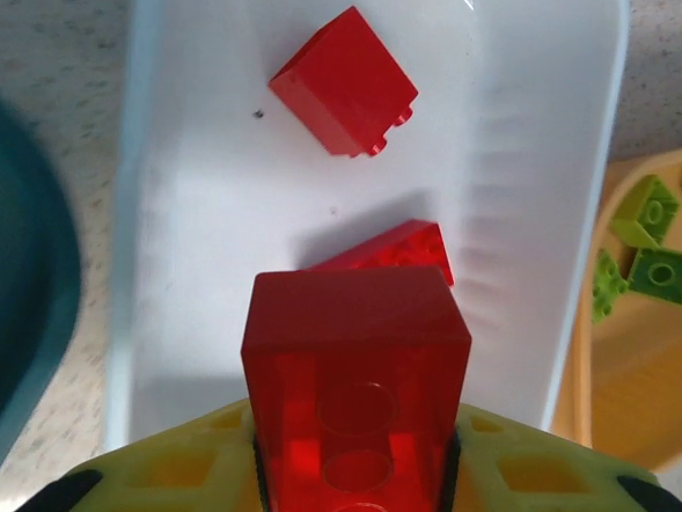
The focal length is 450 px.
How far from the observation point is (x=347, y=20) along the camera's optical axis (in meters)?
0.15

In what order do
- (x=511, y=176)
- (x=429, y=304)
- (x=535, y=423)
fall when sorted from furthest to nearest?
1. (x=511, y=176)
2. (x=535, y=423)
3. (x=429, y=304)

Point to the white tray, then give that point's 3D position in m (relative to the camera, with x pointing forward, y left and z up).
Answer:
(202, 214), at (0.171, 0.052, 0.015)

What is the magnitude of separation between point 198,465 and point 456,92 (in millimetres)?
194

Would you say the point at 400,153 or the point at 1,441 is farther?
the point at 400,153

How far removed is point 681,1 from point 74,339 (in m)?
0.38

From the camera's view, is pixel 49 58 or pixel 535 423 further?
pixel 535 423

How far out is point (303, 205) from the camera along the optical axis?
0.19 meters

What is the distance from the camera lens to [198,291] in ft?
0.57

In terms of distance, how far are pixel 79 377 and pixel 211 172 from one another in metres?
0.09

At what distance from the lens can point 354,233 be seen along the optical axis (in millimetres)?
200

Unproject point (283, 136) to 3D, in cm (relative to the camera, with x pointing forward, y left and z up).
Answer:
(17.9, 2.3, 4.7)

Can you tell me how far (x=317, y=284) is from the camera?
0.07 meters

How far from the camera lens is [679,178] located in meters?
0.29

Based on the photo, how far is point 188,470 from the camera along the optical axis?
70 mm

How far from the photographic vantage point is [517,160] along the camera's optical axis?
0.664ft

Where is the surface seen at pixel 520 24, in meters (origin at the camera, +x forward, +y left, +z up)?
(0.191, -0.077, 0.099)

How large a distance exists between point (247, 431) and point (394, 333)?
3.2 centimetres
